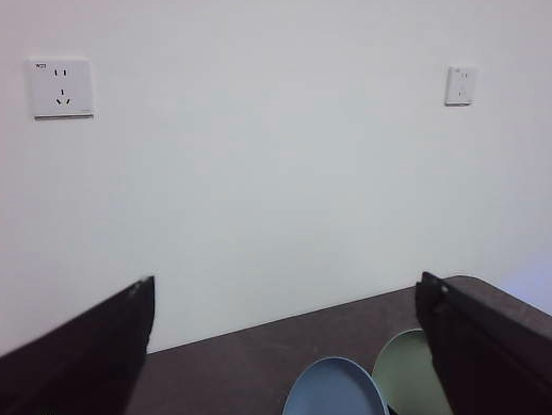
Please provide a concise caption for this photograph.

Blue and green dishes below a white wall

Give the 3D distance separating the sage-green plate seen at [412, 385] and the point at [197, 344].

0.451 m

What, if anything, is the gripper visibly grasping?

Nothing visible.

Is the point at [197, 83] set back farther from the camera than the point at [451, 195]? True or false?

false

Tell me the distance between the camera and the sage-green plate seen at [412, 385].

0.748 m

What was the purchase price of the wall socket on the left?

The photo cannot show that.

